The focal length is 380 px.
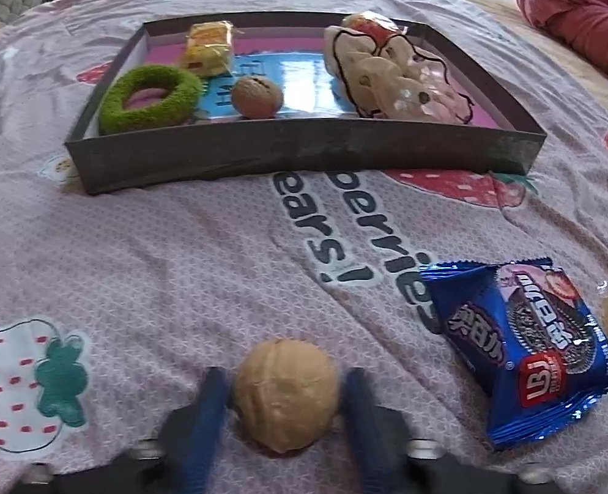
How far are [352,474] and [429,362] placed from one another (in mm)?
50

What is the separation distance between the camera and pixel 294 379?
102mm

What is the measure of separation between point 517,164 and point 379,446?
0.736ft

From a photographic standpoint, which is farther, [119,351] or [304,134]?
[304,134]

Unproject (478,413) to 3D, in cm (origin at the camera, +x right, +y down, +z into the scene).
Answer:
(6.2, 5.7, 11.3)

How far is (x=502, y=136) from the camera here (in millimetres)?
210

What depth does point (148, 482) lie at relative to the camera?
0.065m

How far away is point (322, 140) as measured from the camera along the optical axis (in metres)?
0.201

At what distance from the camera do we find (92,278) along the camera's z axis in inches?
5.84

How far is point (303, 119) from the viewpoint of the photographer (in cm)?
19.0

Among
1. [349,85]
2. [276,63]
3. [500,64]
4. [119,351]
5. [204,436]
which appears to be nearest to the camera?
[204,436]

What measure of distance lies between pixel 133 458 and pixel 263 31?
1.270 feet

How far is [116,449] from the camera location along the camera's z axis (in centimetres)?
10.0

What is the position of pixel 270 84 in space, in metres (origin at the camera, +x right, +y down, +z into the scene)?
(-0.021, -0.105, 0.225)

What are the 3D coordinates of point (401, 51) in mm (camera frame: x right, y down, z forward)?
(69, -138, 233)

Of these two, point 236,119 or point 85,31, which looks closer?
point 236,119

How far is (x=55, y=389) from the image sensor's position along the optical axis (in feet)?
0.364

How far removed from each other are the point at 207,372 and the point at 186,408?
18 mm

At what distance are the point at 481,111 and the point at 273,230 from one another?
0.217m

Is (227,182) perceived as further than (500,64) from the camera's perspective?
No

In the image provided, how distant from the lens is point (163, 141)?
7.27 inches

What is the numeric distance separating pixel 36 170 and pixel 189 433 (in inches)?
8.39

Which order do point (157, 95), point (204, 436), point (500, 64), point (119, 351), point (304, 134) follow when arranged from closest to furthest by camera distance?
point (204, 436), point (119, 351), point (304, 134), point (157, 95), point (500, 64)
